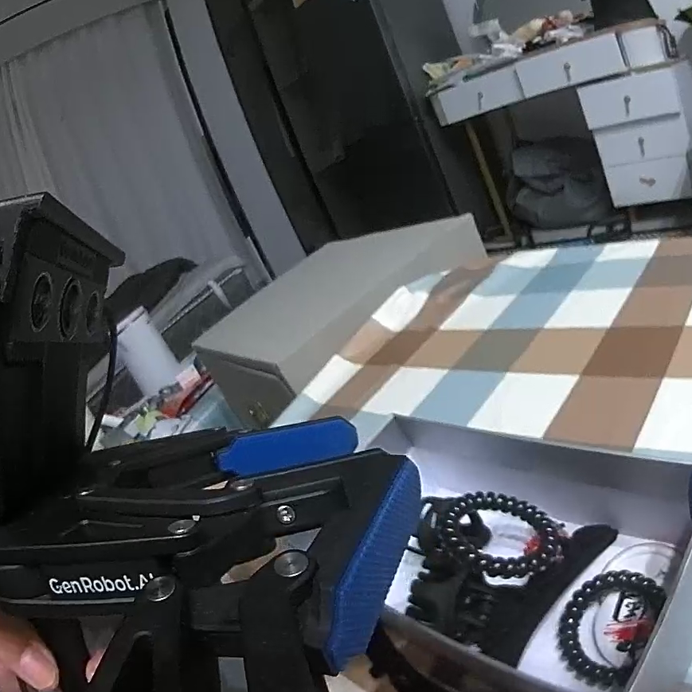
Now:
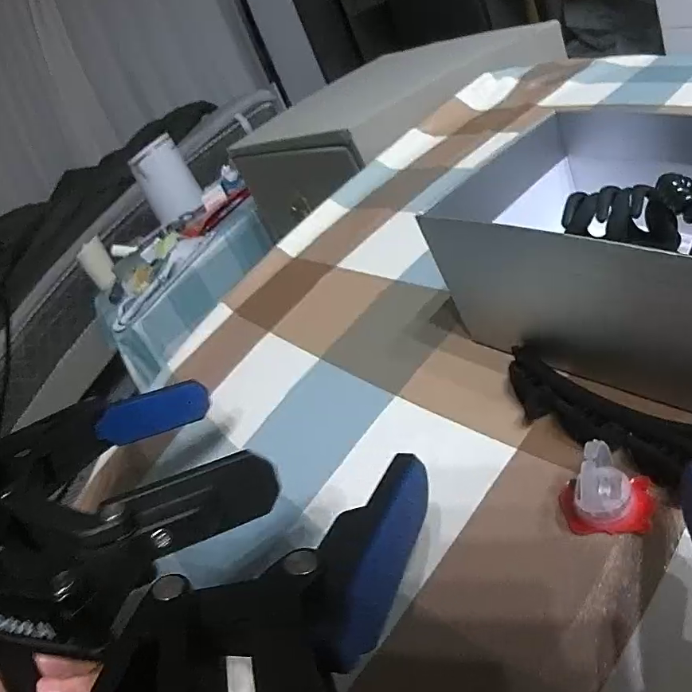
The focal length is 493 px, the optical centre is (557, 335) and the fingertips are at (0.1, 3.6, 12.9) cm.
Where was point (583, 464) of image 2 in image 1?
out of view
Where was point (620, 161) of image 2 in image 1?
[453, 457]
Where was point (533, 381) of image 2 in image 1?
[378, 650]
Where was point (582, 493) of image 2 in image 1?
out of view
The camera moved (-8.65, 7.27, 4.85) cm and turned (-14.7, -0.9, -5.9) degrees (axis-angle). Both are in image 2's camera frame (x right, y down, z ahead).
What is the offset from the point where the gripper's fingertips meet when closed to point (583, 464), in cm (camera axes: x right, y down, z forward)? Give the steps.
In image 1: out of view, so can't triangulate
Estimated depth ~ 12.8 cm
Right of the camera ~ 0.7 cm
Down from the camera ~ 3.5 cm
Offset = (right, down, depth) - fingertips = (0.7, 3.5, 12.8) - (0.1, 3.6, 12.9) = (0.6, -0.1, -0.1) cm
Would the fingertips close on that exact spot? yes
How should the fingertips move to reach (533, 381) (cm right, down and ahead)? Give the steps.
In image 1: (378, 650)
Lens distortion: too large to triangulate
Estimated depth ~ 17.3 cm
Right of the camera = (x - centre x) * depth / focal length = (533 - 557) * 17.3 / 493 = -0.8 cm
Down from the camera = (y - centre y) * depth / focal length = (381 - 335) * 17.3 / 493 = 1.6 cm
Offset = (right, down, depth) - fingertips = (-0.8, 1.6, 17.3) - (0.1, 3.6, 12.9) = (-0.9, -2.0, 4.4) cm
Would the fingertips close on that exact spot? no
